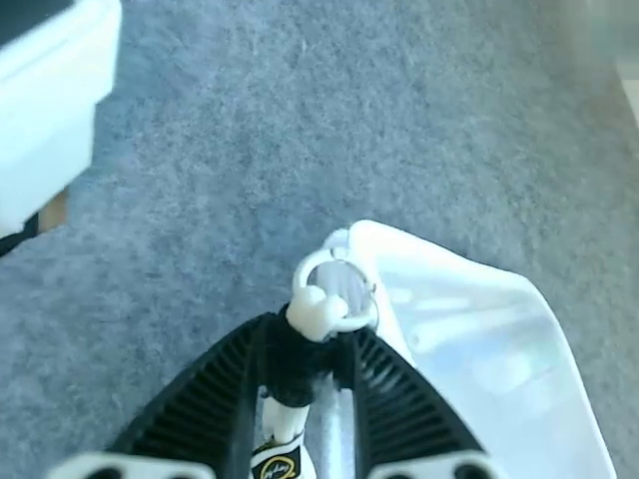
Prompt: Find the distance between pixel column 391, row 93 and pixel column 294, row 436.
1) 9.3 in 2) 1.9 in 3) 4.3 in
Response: 1

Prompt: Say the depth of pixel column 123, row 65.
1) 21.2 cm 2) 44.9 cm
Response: 1

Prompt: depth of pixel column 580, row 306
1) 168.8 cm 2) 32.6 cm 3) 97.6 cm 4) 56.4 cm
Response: 2

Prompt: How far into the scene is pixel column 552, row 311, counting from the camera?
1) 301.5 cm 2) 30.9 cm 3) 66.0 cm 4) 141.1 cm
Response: 2

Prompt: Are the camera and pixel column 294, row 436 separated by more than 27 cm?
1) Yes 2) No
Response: 2

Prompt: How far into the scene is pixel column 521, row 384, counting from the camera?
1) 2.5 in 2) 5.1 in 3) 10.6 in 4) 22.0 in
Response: 3

